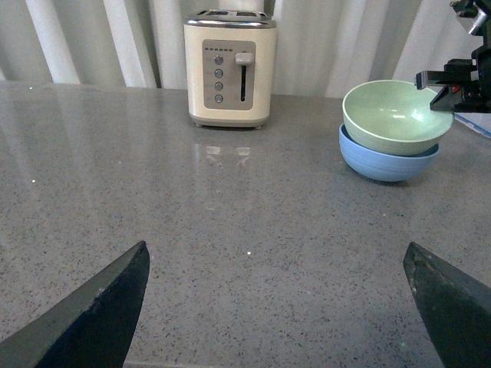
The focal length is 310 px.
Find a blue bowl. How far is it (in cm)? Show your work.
Pixel: (383, 162)
Opposite edges: (340, 148), (428, 167)
Apparent size = √((428 - 340)² + (167 - 148)²) = 90 px
Physical size ≈ 11.1 cm
Depth = focal length · physical size / apparent size = 310 · 11.1 / 90 = 38.2 cm
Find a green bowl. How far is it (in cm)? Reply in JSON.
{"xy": [387, 115], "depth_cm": 44.8}
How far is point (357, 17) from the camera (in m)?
0.66
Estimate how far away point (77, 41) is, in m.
0.75
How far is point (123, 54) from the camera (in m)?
0.75
